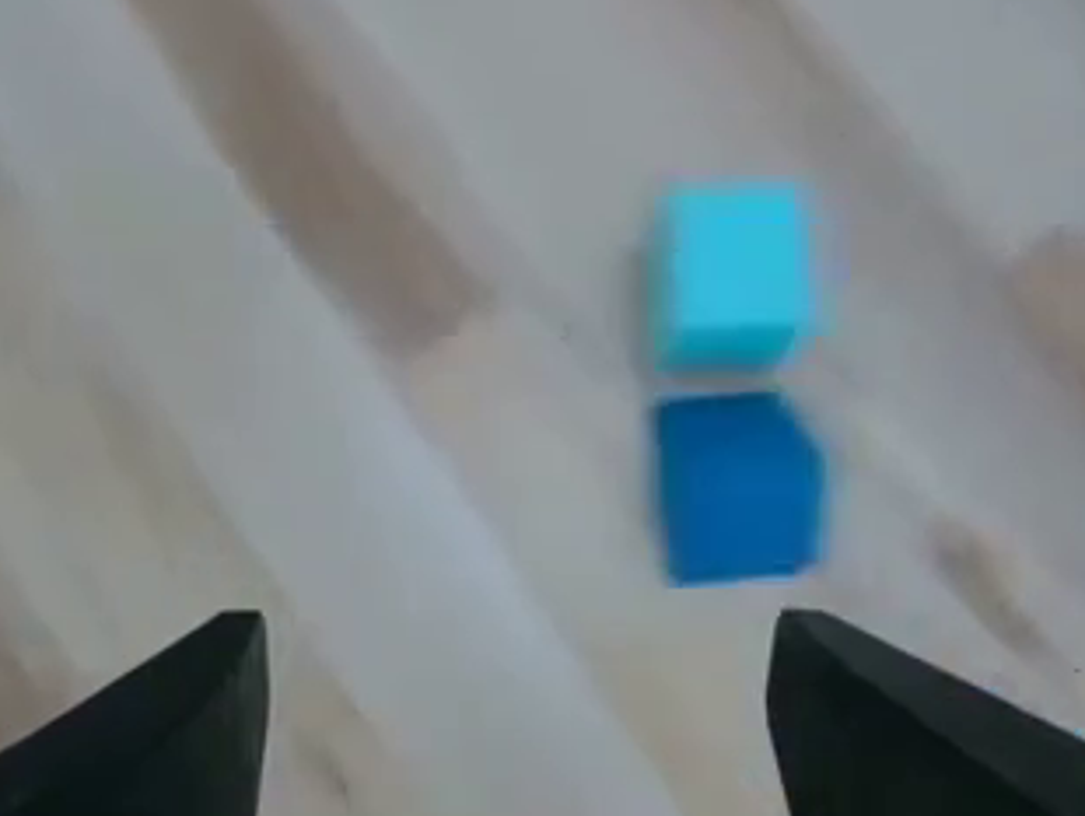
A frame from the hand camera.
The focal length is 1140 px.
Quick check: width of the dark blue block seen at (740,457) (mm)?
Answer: 35 millimetres
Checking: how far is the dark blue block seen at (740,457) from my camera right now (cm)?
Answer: 24.3 centimetres
